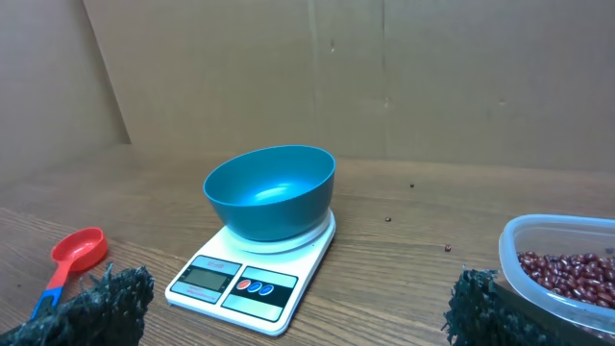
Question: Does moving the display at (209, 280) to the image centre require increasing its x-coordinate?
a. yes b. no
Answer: a.

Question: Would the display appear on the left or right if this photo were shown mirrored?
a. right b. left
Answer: a.

